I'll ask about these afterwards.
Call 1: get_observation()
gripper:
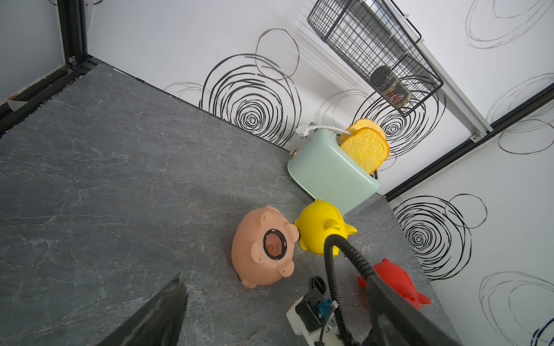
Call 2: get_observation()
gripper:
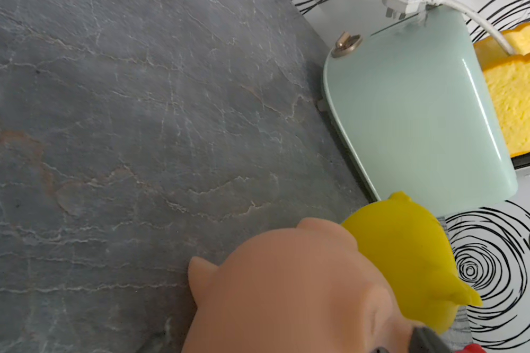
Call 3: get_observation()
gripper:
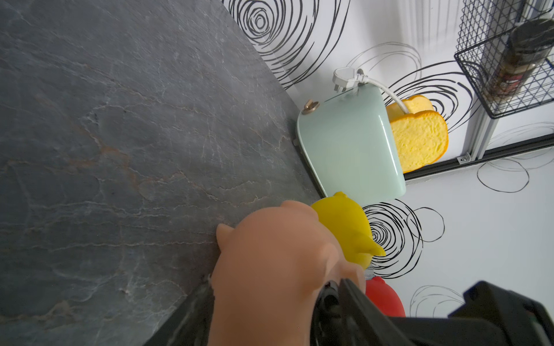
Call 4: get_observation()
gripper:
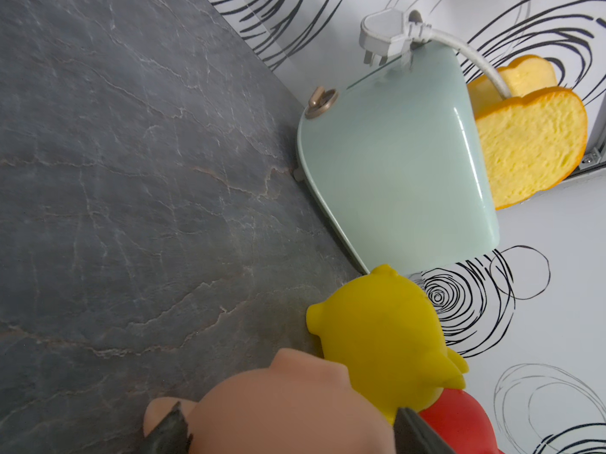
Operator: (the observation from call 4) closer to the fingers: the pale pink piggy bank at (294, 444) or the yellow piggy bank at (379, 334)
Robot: The pale pink piggy bank.
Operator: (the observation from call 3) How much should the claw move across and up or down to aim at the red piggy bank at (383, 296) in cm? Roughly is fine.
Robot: Right 20 centimeters, down 27 centimeters.
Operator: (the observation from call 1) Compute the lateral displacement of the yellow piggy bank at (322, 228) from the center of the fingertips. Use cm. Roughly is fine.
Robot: Right 10 centimeters.
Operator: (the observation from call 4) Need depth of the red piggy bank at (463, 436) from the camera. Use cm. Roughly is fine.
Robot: 32 centimeters.
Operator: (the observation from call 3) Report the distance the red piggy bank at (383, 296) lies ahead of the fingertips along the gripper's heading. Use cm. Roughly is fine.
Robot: 17 centimeters.
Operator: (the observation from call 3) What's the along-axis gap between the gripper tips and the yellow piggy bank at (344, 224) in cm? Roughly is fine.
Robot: 15 centimeters.
